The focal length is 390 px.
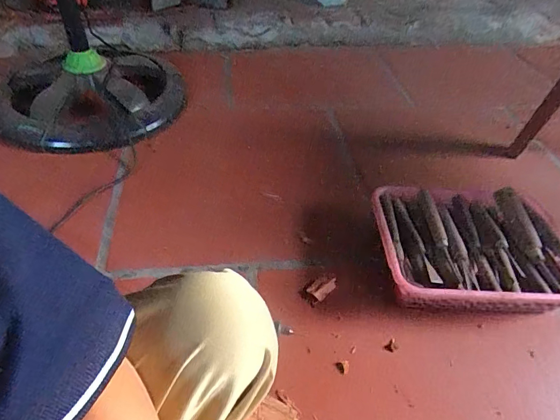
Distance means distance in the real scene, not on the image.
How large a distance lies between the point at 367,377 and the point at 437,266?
0.716 ft

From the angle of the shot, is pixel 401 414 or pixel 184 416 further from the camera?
pixel 401 414

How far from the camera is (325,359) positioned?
574mm

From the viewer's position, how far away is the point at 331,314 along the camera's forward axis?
0.62 m

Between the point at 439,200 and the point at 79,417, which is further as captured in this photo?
the point at 439,200

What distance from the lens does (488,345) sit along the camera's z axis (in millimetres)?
613

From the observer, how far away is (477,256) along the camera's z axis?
2.136ft

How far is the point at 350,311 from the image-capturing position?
635 mm

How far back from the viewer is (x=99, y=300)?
196mm

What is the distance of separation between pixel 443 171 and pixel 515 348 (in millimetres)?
597

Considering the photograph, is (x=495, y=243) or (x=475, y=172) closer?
(x=495, y=243)

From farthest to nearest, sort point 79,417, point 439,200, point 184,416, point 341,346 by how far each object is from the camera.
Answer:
point 439,200, point 341,346, point 184,416, point 79,417

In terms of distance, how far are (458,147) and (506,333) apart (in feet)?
1.84

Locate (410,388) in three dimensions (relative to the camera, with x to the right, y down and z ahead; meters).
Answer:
(0.184, 0.253, 0.556)

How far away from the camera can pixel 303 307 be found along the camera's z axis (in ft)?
2.05

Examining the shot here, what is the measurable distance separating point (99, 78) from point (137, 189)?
0.917 feet

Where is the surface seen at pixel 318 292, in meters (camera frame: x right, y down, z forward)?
(0.062, 0.136, 0.638)

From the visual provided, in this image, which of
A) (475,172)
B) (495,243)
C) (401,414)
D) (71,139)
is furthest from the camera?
(475,172)

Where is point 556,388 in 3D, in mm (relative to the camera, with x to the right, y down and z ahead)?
(402, 260, 580)

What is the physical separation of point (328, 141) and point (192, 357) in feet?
2.40

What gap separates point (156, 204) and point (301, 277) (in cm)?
52.5

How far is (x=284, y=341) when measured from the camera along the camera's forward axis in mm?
571

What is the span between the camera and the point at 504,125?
3.963 ft
